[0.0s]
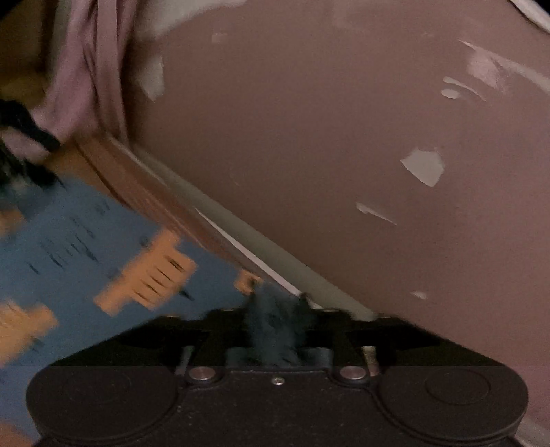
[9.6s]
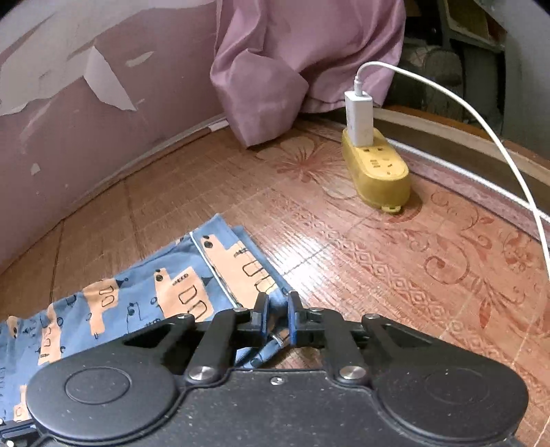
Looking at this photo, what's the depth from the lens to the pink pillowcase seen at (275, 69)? 0.353 metres
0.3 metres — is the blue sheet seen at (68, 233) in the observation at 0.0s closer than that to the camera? yes
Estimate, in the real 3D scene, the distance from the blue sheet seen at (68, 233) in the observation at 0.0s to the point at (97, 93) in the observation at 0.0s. 0.277 metres
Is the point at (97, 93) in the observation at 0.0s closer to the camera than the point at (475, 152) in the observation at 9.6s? no
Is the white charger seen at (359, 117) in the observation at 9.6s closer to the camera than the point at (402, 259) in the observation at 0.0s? no
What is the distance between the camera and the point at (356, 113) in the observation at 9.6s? 0.239 metres
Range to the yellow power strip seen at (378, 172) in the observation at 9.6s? 0.223 metres
